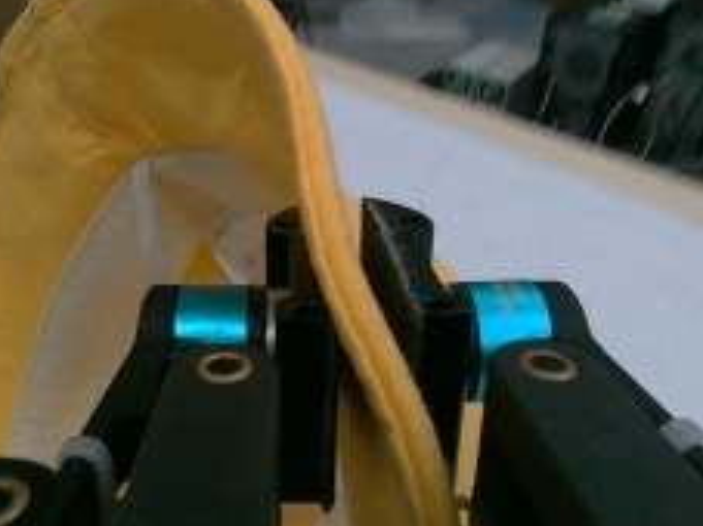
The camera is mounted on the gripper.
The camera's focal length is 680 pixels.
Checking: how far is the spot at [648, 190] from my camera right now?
17.1 in
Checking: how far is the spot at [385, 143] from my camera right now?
17.8 in
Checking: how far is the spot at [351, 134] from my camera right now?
18.2 in
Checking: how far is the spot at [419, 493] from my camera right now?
2.9 in
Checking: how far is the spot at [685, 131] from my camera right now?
64.7 in
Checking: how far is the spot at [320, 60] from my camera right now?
23.8 in
